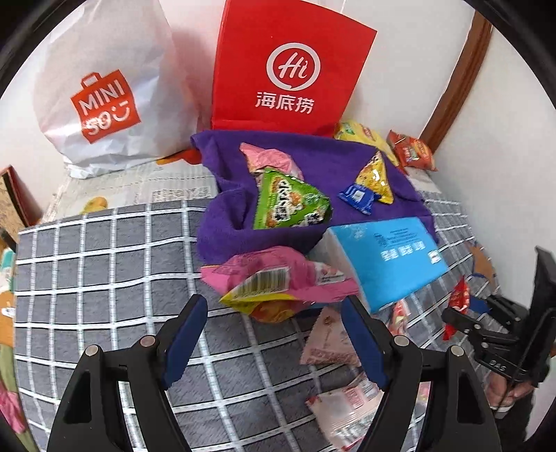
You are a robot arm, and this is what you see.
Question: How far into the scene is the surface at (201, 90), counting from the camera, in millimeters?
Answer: I'd say 290 millimeters.

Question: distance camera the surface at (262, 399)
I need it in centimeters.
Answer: Close to 14.0 centimeters.

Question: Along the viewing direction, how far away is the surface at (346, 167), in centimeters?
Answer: The depth is 36.0 centimeters.

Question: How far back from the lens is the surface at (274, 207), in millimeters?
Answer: About 209 millimeters from the camera.

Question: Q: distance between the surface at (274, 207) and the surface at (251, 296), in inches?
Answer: approx 4.2 inches

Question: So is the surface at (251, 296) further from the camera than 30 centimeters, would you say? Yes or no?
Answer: no

